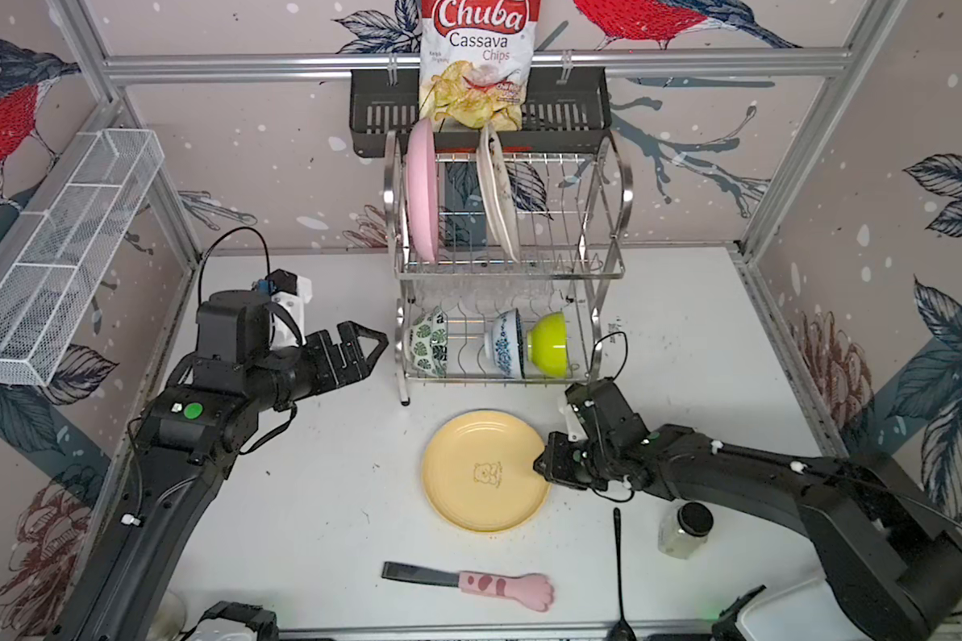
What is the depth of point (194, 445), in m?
0.48
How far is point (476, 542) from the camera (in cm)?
84.9
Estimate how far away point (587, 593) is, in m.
0.81
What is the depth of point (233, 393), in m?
0.54
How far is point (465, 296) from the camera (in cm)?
106.4
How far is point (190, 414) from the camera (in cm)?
49.9
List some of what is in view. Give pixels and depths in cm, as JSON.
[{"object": "small black lid jar", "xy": [672, 540], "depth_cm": 79.6}, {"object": "pink cat paw spatula", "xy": [530, 590], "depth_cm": 79.4}]
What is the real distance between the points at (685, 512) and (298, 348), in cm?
55.0
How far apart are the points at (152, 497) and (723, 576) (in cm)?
75.9
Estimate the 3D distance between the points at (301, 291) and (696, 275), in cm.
86.9
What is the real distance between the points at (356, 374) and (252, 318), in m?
0.13
